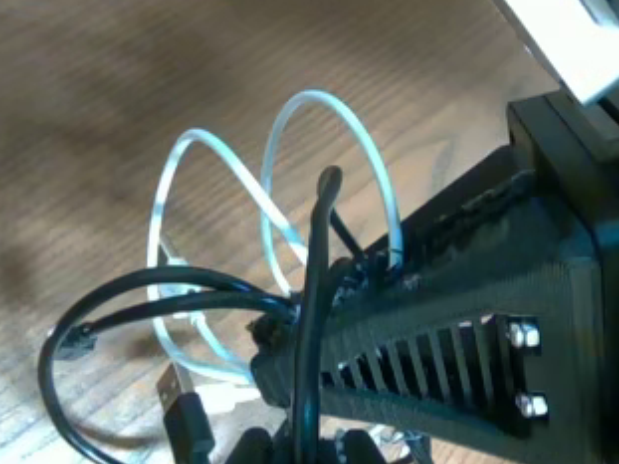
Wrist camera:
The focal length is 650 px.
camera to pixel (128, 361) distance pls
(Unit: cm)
25.0 cm or so.

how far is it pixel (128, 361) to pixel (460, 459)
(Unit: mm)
It's about 188 mm.

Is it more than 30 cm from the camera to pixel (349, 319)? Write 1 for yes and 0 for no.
0

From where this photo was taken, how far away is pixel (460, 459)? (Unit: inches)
I'd say 13.3 in.

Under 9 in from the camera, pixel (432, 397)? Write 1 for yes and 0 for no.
1

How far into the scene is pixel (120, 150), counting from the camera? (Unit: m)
Pixel (120, 150) sits about 0.257 m away.

